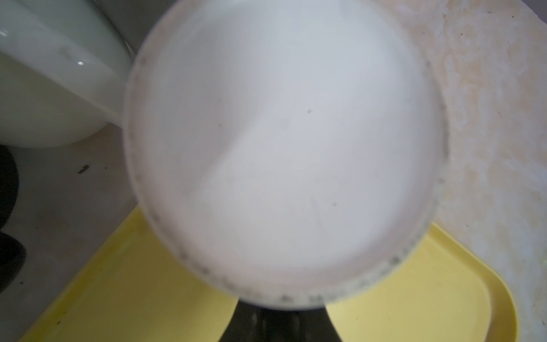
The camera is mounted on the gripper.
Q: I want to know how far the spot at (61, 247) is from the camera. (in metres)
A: 0.112 metres.
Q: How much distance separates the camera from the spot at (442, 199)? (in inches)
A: 6.8 inches.
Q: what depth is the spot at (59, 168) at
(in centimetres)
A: 11.9 centimetres.
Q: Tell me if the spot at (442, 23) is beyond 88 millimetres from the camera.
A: Yes.
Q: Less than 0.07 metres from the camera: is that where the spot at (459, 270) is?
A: No.
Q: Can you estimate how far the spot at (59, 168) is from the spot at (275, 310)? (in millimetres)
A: 152 millimetres.
